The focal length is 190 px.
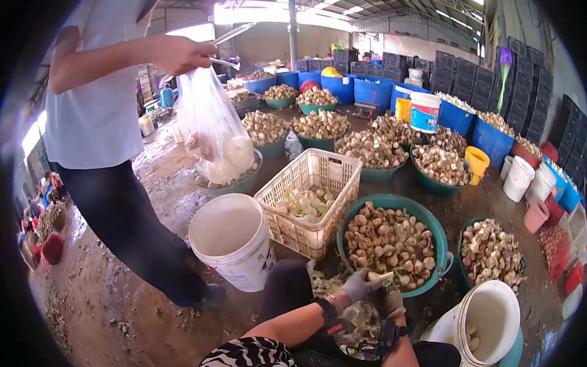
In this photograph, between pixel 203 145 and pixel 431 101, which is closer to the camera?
pixel 203 145

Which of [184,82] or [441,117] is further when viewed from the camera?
[441,117]

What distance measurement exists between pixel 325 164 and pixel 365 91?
1650 millimetres

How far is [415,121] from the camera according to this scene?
1.40 metres

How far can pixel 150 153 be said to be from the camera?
2.19 meters

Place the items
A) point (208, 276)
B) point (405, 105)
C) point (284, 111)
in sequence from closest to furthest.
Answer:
point (208, 276) → point (405, 105) → point (284, 111)

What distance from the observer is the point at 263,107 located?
2.80 meters

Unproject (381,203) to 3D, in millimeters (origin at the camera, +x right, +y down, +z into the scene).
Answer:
(445, 99, 905)

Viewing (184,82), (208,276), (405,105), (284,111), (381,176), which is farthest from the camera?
(284,111)

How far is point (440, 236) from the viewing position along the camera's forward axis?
2.278 feet

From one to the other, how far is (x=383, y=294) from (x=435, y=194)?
3.432 feet

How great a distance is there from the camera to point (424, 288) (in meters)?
0.54

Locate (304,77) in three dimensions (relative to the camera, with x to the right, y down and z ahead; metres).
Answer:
(0.158, -1.781, 2.894)

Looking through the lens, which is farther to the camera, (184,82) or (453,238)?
(453,238)

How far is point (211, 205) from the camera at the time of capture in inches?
29.78

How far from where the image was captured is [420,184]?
3.724 ft

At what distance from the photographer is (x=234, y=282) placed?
69.8 cm

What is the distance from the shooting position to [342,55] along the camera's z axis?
2.67 metres

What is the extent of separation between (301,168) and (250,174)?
13.45 inches

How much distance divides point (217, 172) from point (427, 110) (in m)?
1.66

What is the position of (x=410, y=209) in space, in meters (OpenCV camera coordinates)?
(0.601, 0.130, 0.853)

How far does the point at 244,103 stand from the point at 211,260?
1697 millimetres

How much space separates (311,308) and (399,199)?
763mm
